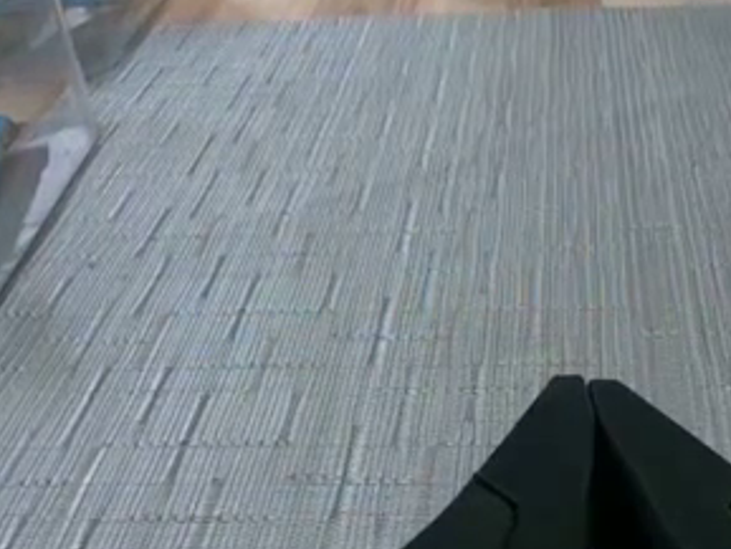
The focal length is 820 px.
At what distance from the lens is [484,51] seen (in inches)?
16.54

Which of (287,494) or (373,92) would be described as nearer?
(287,494)

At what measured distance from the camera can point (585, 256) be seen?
0.283 meters

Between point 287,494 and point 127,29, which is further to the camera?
point 127,29

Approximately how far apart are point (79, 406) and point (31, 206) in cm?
12.6

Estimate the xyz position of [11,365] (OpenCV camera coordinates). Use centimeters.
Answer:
(-11.3, 3.0, 29.3)

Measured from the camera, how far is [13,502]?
24.8cm

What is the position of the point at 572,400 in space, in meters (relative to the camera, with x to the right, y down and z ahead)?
(0.024, 0.015, 0.094)

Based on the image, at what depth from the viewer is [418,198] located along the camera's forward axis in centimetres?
32.8

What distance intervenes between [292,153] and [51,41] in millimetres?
149

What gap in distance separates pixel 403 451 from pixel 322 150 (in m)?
0.171

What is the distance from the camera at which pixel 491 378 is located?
248 mm

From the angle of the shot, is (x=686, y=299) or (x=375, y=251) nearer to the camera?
(x=686, y=299)

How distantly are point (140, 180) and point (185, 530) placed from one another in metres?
0.183

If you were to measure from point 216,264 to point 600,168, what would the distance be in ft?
0.504

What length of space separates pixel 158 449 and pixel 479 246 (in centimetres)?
12.5

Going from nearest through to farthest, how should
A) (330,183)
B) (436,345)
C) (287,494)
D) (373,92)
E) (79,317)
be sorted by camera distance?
(287,494), (436,345), (79,317), (330,183), (373,92)

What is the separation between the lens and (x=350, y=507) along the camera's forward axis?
22.3 centimetres

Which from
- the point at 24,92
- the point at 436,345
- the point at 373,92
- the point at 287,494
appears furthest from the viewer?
the point at 24,92

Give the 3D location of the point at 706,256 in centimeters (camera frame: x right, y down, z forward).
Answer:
(11.9, -0.6, 27.0)

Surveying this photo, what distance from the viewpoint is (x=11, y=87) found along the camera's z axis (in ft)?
1.474

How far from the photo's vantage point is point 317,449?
24.1 cm

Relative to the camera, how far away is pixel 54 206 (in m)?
0.365
